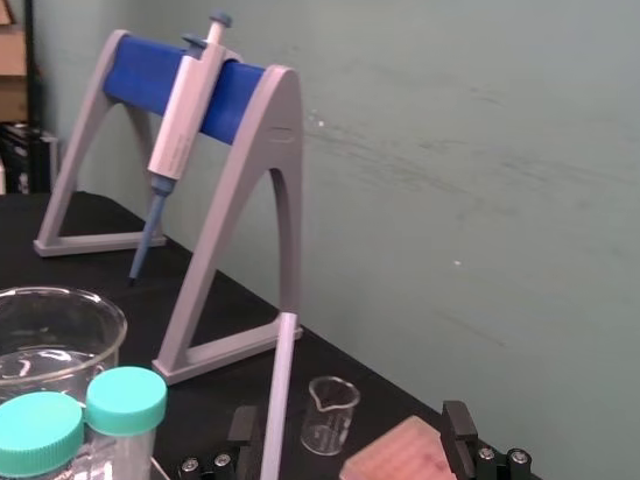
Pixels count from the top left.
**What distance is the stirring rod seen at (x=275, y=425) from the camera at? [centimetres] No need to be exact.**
About 19 cm.

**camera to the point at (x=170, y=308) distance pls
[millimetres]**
About 514 mm.

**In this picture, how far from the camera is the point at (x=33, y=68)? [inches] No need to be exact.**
About 40 in.

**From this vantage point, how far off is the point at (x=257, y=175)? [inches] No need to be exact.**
About 15 in.

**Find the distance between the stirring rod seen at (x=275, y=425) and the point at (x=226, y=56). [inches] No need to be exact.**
About 13 in.

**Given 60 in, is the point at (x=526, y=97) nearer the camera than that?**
Yes.

